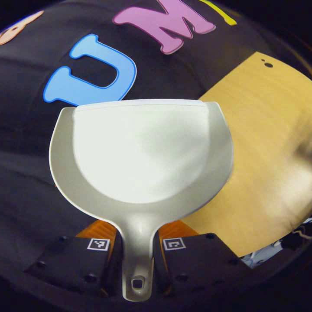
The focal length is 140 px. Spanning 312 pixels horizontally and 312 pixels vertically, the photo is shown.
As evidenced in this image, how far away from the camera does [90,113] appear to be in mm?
145

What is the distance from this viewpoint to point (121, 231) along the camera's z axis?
94 mm

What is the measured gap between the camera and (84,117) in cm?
14.4

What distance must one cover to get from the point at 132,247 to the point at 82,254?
50 millimetres

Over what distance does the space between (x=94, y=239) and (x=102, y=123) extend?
132mm

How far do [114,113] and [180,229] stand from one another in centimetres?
14.9

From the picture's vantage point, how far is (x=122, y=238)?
0.091m

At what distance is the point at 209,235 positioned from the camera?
7.6 centimetres

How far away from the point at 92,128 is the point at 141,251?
152 mm

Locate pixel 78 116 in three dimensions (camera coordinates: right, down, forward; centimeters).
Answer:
(-9.3, -5.6, 14.4)

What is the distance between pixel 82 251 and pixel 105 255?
1.4cm

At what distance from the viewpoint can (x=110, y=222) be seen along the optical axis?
0.097 meters

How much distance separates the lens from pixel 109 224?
99 mm

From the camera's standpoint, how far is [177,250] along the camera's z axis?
0.064 m

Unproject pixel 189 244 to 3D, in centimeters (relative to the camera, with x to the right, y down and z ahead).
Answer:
(2.4, 6.2, 6.9)

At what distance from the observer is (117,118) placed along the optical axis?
146mm

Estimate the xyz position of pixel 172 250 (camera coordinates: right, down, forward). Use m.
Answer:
(0.012, 0.062, 0.064)
